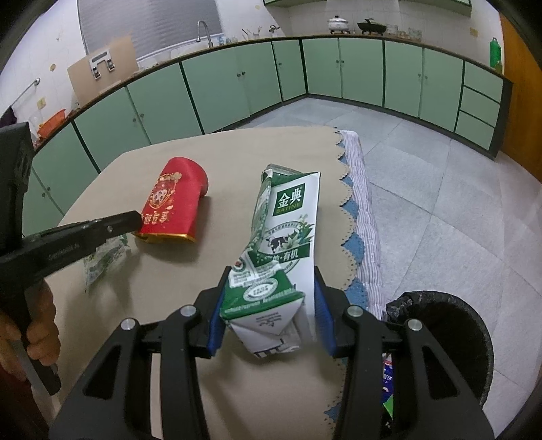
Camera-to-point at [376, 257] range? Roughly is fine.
About 5 in

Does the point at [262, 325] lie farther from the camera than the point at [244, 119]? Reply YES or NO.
NO

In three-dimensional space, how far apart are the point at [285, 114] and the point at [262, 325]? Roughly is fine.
About 75 in

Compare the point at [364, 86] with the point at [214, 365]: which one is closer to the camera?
The point at [214, 365]

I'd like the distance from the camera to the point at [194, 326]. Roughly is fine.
About 3 in

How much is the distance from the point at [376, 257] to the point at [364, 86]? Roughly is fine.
About 79 in

